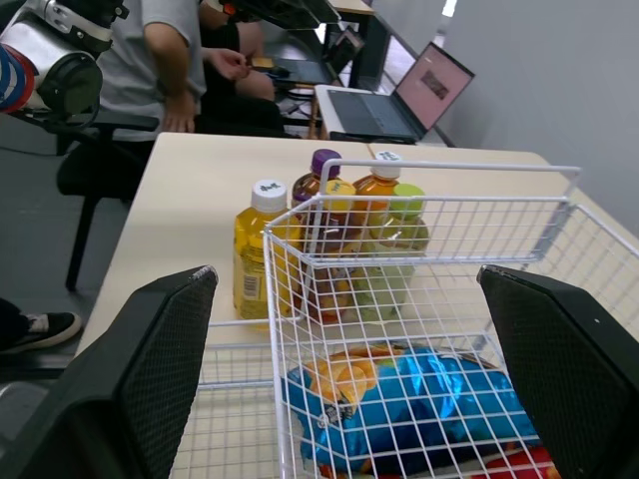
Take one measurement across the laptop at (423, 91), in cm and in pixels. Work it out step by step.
Actual size ≈ 35.7 cm
Endpoints: (345, 129), (468, 71)
Size in pixels = √((468 - 345)² + (129 - 71)²) = 136 px
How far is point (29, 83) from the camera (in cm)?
32.6
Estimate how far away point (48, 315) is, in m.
1.160
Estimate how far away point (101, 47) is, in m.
0.362
